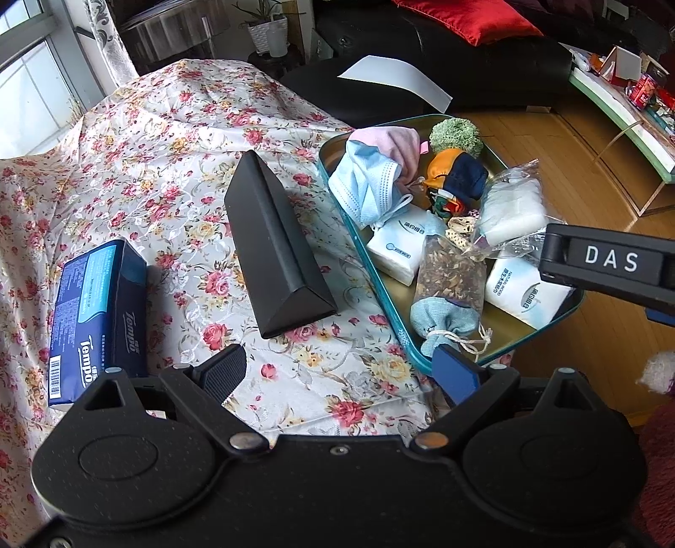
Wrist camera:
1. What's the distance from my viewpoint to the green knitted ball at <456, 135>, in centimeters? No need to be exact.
31 centimeters
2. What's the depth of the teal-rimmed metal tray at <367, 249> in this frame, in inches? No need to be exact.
11 inches
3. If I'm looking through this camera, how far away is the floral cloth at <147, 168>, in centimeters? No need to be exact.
36 centimeters
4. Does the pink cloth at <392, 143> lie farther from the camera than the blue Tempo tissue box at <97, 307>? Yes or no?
Yes
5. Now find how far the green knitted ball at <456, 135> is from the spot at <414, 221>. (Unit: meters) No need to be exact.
0.12 meters
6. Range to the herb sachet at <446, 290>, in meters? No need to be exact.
0.23 meters
